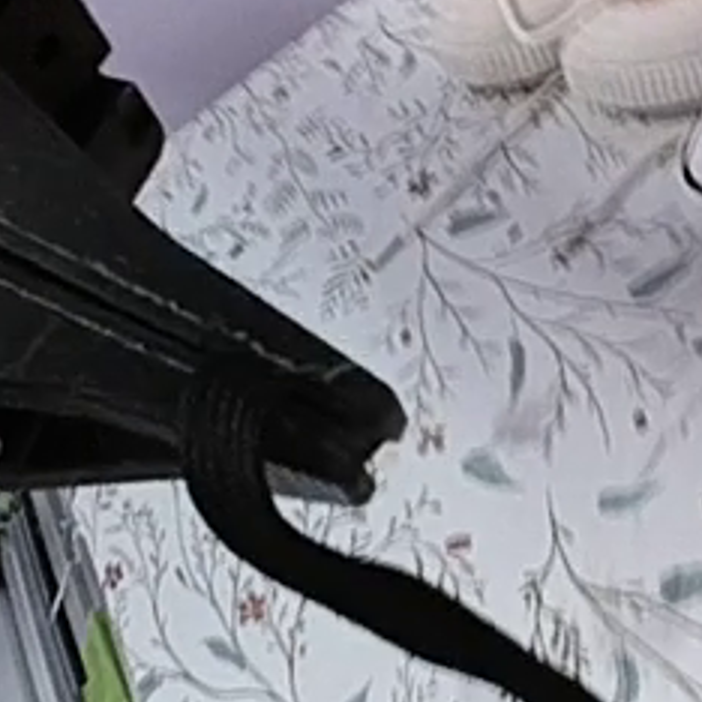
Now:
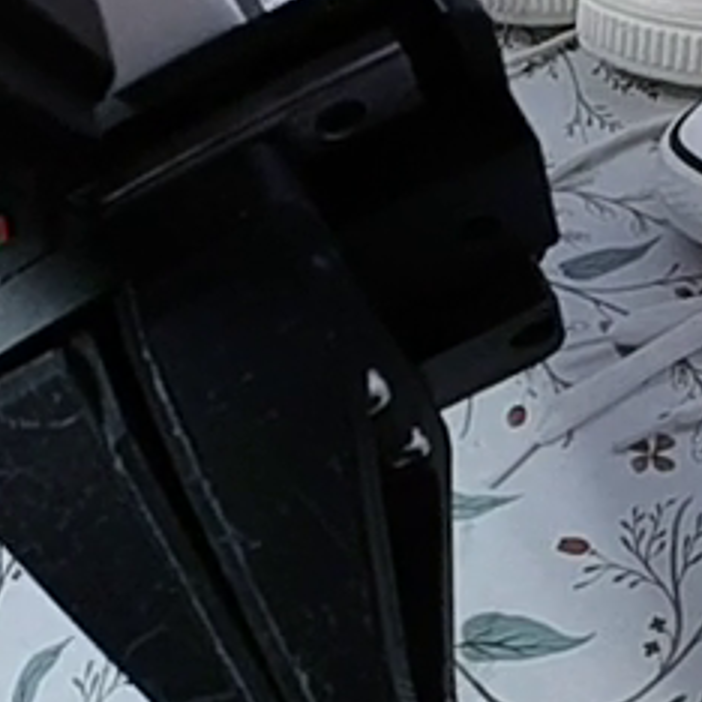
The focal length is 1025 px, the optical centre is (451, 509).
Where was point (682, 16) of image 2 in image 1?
[652, 56]
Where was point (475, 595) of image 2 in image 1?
[658, 555]
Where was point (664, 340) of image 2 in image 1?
out of view
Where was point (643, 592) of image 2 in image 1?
out of view
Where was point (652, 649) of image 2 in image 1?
out of view
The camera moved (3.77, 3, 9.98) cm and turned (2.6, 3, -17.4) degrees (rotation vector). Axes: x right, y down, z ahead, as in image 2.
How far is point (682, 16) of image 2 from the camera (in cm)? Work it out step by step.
Match in image 1: (652, 56)
Lens distortion: too large to triangulate
Depth by eye ≈ 34.5 cm
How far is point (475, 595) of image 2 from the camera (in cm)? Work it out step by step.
Match in image 1: (658, 555)
Lens distortion: small
Corrected for the turn = (658, 555) rotated by (-2.6, -3, 17.4) degrees = (574, 652)
Disparity in x = 574 - 475 = 99 px
Pixels from centre = 574 - 451 = 123 px
Depth = (focal length × move right - pixels from centre × move ahead) / disparity = (1025 × 3.77 - 123 × 9.98) / 99 = (3864.25 - 1227.54) / 99 = 2636.71 / 99 = 26.6 cm
